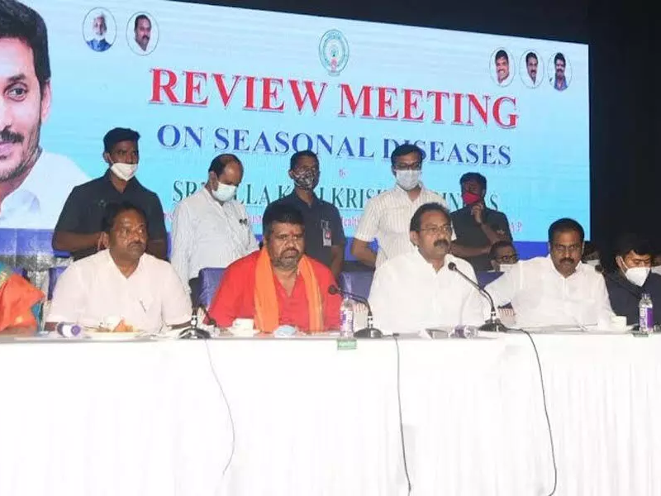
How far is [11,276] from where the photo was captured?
3.36 meters

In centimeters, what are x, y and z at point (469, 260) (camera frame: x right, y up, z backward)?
(88, -8, -575)

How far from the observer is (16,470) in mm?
2398

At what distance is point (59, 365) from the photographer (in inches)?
97.0

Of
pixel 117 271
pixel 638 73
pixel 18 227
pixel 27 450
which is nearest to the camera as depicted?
pixel 27 450

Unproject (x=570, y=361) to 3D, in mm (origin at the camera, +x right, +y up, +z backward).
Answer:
(778, -368, -2963)

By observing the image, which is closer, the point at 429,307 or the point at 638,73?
the point at 429,307

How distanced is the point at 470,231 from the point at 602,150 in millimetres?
1827

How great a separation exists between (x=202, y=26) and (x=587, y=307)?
309 centimetres

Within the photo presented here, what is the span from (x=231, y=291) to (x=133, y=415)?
3.95 feet

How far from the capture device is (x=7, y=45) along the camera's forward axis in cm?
548

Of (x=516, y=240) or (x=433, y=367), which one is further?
(x=516, y=240)

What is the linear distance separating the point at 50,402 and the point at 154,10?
383cm

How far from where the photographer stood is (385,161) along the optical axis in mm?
6156

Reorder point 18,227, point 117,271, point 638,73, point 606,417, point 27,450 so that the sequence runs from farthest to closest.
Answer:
point 638,73 → point 18,227 → point 117,271 → point 606,417 → point 27,450

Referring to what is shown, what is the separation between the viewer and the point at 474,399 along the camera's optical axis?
2.85 metres

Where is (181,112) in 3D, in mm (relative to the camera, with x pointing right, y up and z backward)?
(-946, 862, -5754)

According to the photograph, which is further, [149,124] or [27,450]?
[149,124]

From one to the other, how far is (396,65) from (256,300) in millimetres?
3054

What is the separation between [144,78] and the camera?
18.7ft

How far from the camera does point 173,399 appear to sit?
257 cm

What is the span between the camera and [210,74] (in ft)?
19.1

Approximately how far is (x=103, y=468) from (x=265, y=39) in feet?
13.1
